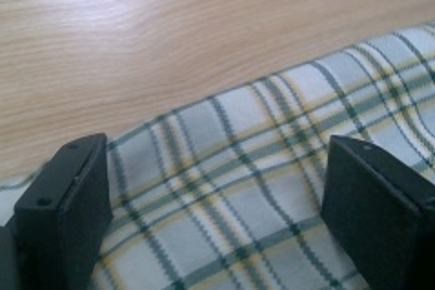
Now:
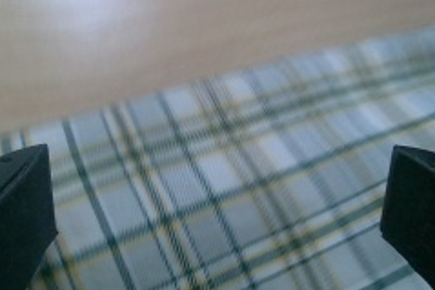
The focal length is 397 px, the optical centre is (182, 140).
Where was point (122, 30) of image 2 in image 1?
[166, 24]
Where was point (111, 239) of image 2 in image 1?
[178, 281]
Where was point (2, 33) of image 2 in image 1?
[30, 36]
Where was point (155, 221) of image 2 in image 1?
[229, 255]
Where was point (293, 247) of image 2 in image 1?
hidden
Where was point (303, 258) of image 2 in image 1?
out of view
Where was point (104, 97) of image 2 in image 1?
[152, 104]
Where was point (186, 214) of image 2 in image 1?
[266, 244]
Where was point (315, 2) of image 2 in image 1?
out of view
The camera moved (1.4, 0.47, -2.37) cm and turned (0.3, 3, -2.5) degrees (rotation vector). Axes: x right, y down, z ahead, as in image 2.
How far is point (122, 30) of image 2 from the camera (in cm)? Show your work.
Match in image 1: (166, 24)
Lens distortion: small
With the camera's turn undone = (166, 24) rotated by (-0.3, -3, 2.5) degrees = (150, 25)
Shift in x = 150 - 122 = 28 px
Pixels from centre = 150 - 182 = -32 px
Depth = (focal length * move right - pixels from centre * move ahead) / shift = (397 * 1.4 - (-32) * (-2.37)) / 28 = (555.8 - 75.84) / 28 = 479.96 / 28 = 17.1 cm
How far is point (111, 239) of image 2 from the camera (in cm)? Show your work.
Match in image 1: (178, 281)
Lens distortion: small
With the camera's turn undone = (178, 281) rotated by (-0.3, -3, 2.5) degrees = (151, 283)
Shift in y = 283 - 239 = 44 px
Pixels from centre = 283 - 140 = 143 px
Depth = (focal length * move down - pixels from centre * move ahead) / shift = (397 * 0.47 - 143 * (-2.37)) / 44 = (186.59 - (-338.91)) / 44 = 525.5 / 44 = 11.9 cm
